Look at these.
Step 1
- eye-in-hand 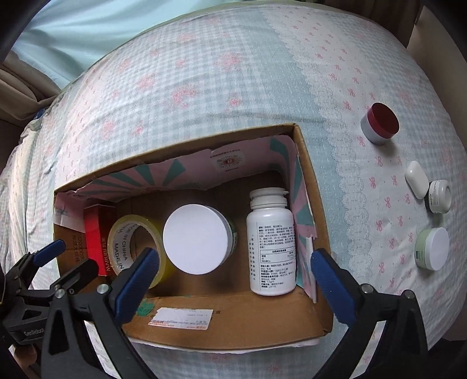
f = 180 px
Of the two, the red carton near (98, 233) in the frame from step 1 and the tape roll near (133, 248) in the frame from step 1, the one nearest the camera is the red carton.
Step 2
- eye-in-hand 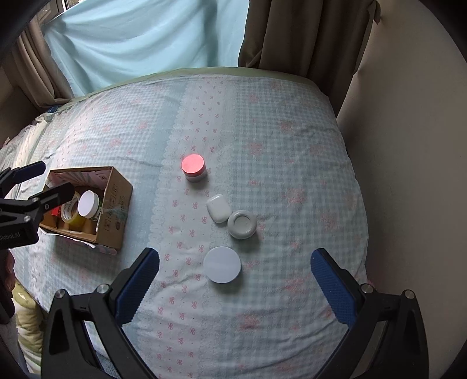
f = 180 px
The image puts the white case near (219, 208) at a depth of 0.37 m.
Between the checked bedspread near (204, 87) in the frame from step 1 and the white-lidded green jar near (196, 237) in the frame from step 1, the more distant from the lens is the checked bedspread.
